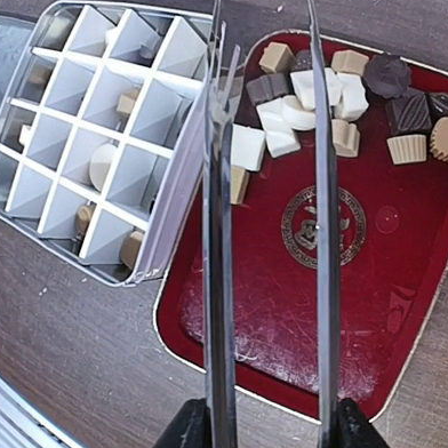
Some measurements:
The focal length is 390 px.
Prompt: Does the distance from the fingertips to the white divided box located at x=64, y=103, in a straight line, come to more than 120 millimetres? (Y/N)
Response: Y

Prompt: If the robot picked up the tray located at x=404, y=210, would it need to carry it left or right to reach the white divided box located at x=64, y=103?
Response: left

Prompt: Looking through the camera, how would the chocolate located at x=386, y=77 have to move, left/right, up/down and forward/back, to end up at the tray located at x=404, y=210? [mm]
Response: 14 millimetres right, 83 millimetres down, 15 millimetres forward

